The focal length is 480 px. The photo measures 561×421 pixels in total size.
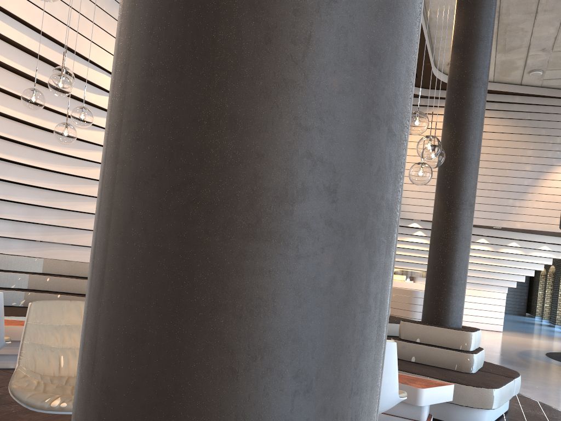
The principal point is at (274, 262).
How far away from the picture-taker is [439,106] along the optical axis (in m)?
12.2

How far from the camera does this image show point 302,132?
1.48 feet

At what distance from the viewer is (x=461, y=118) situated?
14.9 feet

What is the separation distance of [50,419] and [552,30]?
1056 centimetres

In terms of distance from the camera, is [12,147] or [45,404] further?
[12,147]

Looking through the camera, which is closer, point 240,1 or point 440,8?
point 240,1

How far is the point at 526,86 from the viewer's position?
11682 millimetres

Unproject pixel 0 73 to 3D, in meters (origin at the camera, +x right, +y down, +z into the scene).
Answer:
(-2.33, -1.61, 4.11)

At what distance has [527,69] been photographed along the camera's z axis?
428 inches

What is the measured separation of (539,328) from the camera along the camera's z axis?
17.1m

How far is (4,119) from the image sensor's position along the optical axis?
4.36 metres

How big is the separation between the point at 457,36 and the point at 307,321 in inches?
199

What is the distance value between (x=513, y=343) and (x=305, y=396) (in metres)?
11.5

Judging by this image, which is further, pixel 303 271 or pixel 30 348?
pixel 30 348

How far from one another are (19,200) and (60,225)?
18.3 inches

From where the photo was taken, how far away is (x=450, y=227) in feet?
14.9

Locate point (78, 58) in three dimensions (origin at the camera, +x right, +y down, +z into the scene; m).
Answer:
(-1.87, -1.95, 4.61)

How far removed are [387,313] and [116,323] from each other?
0.30 m

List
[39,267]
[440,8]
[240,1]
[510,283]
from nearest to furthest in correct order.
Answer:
[240,1]
[39,267]
[440,8]
[510,283]

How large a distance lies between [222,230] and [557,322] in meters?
21.0

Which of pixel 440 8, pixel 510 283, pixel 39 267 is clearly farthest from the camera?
pixel 510 283

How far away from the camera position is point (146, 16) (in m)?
0.49

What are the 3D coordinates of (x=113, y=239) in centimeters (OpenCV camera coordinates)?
(-16, -2, 49)
